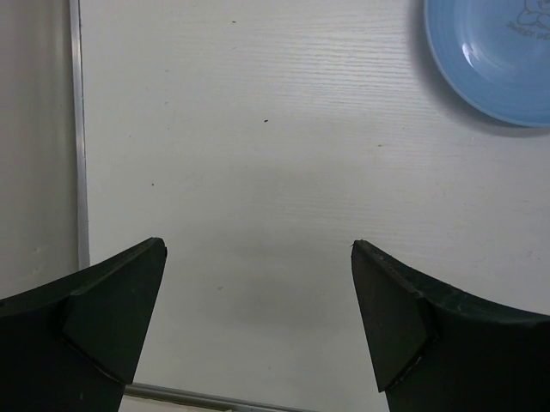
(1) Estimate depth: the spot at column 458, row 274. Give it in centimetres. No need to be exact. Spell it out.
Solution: thirty-two centimetres
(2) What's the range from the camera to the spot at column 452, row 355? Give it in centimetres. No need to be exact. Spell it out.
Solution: seven centimetres
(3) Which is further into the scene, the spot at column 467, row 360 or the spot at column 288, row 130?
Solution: the spot at column 288, row 130
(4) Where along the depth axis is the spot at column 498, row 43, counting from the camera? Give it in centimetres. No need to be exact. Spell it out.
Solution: twenty-eight centimetres
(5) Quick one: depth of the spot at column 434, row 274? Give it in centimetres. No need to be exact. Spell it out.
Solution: thirty-three centimetres
